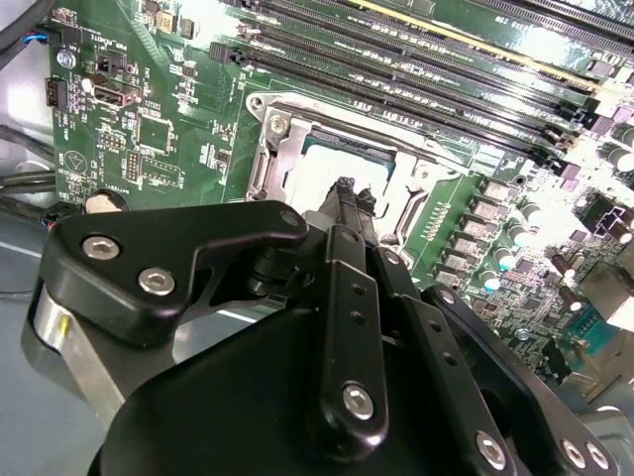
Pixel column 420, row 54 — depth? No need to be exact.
Looks like 0.16 metres.

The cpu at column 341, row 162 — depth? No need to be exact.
Looks like 0.18 metres.

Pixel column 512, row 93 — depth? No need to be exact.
Looks like 0.16 metres.

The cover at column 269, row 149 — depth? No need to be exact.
Looks like 0.18 metres.

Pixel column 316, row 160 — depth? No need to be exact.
Looks like 0.18 metres.

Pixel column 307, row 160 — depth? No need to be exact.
Looks like 0.18 metres.

